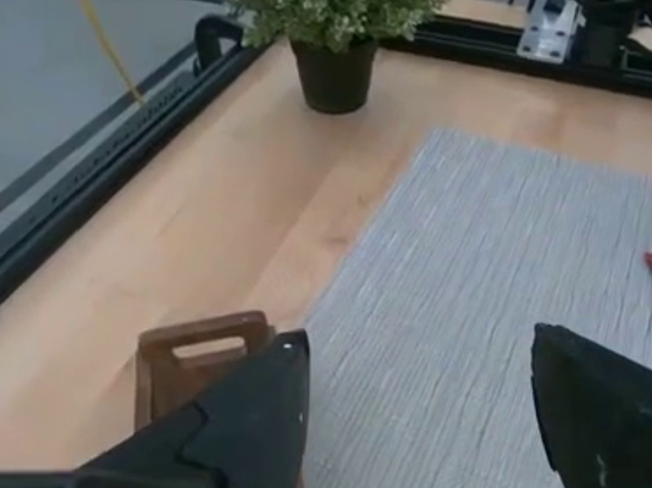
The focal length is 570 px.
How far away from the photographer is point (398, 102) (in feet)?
1.93

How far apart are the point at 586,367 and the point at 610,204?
437 millimetres

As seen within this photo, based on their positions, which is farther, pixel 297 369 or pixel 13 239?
pixel 13 239

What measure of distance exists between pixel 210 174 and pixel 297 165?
7.8 centimetres

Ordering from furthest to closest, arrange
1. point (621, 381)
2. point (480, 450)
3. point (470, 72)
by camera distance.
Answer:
point (470, 72), point (480, 450), point (621, 381)

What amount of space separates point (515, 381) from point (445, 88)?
35.9cm

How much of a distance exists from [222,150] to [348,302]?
21.7 centimetres

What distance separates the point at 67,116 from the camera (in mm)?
2212

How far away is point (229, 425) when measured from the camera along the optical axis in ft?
0.23

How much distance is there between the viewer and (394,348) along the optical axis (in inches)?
14.72

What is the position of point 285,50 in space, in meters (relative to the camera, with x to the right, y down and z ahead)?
(-0.047, -0.228, 0.671)

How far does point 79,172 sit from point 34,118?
1.98 meters

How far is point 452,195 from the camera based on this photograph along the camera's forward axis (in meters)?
0.48

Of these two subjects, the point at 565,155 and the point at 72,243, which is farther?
the point at 565,155

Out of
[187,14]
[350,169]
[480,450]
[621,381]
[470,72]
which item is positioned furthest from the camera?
[187,14]

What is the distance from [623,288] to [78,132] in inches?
83.00

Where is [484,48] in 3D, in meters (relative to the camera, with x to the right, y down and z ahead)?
(0.180, -0.222, 0.634)

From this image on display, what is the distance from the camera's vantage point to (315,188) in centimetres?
49.4

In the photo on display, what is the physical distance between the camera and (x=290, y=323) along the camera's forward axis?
1.288 feet

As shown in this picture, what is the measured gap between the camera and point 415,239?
1.460 feet

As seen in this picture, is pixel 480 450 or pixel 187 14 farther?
pixel 187 14

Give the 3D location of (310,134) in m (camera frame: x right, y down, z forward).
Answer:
(-0.015, -0.106, 0.552)

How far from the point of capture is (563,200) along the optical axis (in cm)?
47.1
